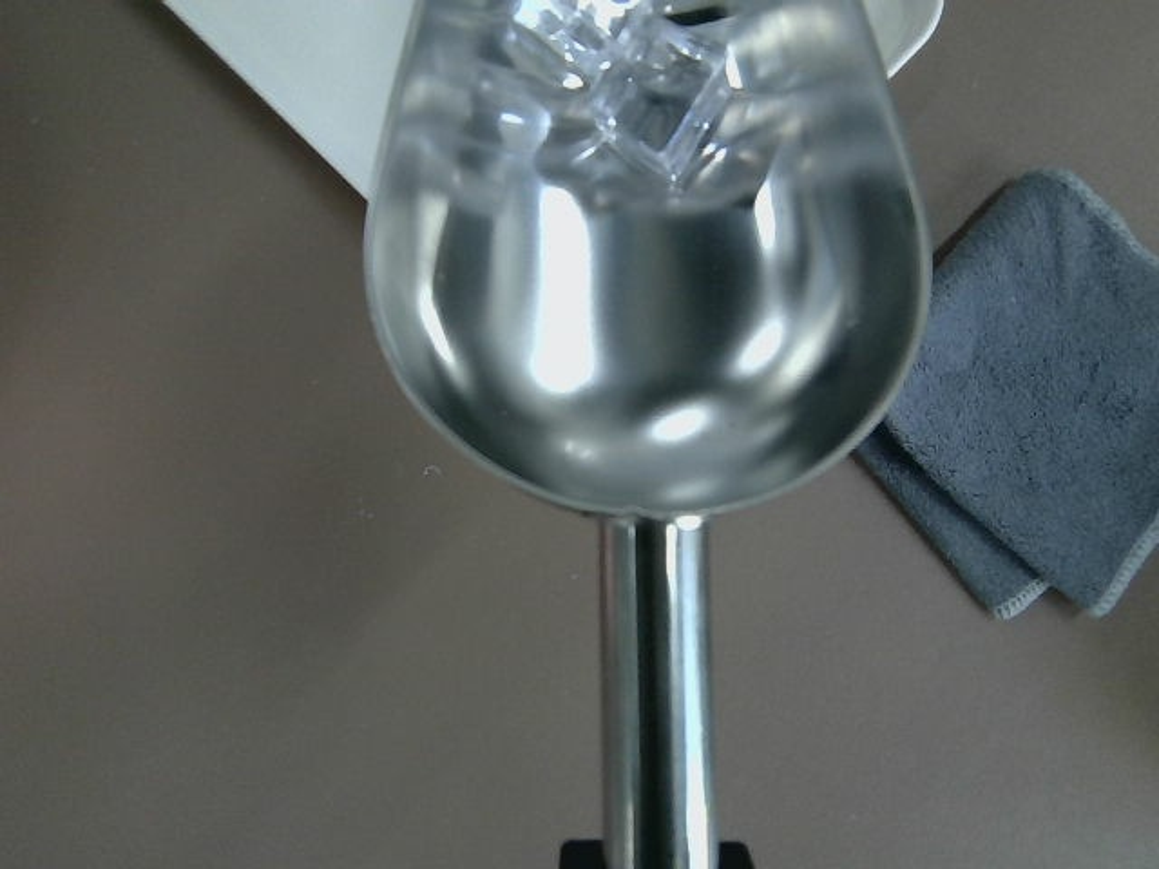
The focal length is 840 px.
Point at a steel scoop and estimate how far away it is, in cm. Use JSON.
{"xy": [658, 326], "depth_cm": 14.4}
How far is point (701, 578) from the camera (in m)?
0.118
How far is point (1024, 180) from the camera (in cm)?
31.1
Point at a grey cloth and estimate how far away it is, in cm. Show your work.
Pixel: (1016, 442)
Edges: (1008, 187), (1008, 616)
Span in pixels = 616 − 187 = 429 px
Actual span ≈ 15.7 cm
Distance from the camera = focal length × actual span ÷ span in pixels = 840 × 15.7 ÷ 429 = 30.7 cm
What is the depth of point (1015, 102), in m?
0.323
